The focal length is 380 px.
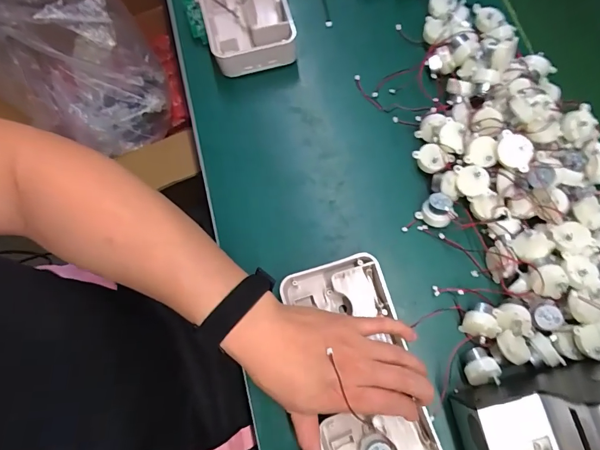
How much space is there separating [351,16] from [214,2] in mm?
172

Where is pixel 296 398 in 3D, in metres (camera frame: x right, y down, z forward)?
(-0.002, 0.137, 0.304)

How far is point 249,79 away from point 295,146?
11.0cm

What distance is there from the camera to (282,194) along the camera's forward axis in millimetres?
439

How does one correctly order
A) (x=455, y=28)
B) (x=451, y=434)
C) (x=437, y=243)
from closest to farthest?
(x=451, y=434), (x=437, y=243), (x=455, y=28)

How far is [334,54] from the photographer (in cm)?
48.7

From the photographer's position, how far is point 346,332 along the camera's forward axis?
0.32m

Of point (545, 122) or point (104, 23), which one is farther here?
point (104, 23)

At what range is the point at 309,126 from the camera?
0.47 metres

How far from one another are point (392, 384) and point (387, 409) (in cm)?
2.0

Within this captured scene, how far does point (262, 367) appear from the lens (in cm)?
30.4

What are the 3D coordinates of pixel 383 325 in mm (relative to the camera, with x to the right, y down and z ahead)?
(75, 90, 336)

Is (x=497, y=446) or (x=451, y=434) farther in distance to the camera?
(x=451, y=434)

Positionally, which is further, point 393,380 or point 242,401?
point 242,401

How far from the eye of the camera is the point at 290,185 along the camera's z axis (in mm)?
441

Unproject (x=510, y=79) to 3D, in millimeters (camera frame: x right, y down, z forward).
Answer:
(249, -173, 430)

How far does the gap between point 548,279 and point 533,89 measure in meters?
0.22

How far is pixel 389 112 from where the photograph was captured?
0.45 meters

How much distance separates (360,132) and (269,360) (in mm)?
283

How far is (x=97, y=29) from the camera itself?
2.573 ft

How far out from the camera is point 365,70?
475mm

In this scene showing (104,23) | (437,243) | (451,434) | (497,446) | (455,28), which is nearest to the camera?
(497,446)

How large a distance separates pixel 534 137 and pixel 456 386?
10.62 inches
